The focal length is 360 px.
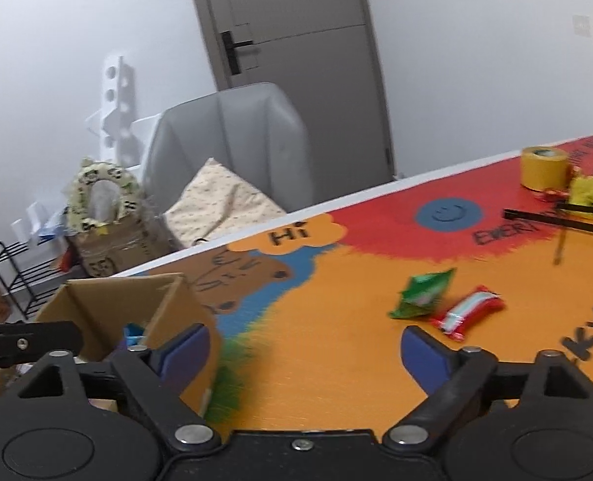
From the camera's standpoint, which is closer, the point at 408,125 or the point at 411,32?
the point at 411,32

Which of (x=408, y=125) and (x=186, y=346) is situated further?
(x=408, y=125)

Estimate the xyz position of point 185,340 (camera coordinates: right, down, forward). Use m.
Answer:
(-0.036, 0.033, 0.113)

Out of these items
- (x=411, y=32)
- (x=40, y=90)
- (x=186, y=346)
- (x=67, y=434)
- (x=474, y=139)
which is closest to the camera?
(x=67, y=434)

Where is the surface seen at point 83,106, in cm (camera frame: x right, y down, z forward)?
(-111.8, -69.9, 159.0)

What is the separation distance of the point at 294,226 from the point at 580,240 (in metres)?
0.39

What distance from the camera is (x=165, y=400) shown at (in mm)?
67

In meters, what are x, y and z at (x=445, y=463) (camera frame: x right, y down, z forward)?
(0.024, 0.035, 0.047)

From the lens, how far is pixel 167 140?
0.99 meters

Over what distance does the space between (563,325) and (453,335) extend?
0.355 feet

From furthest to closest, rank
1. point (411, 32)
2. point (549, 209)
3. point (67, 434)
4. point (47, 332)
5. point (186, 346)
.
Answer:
point (411, 32) → point (549, 209) → point (47, 332) → point (186, 346) → point (67, 434)

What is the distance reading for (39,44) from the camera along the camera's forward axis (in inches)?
53.72

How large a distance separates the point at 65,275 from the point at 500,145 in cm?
227.1

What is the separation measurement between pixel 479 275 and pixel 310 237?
0.740 ft

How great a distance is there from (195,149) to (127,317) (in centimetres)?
80.1

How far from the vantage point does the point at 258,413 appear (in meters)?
0.27

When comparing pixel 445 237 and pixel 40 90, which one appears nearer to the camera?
pixel 445 237

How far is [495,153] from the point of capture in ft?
3.66

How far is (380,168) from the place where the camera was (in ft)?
6.93

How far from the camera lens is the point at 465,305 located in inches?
11.51

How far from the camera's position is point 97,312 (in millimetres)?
322

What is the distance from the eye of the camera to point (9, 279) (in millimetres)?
1850

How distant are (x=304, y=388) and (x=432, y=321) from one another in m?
0.13
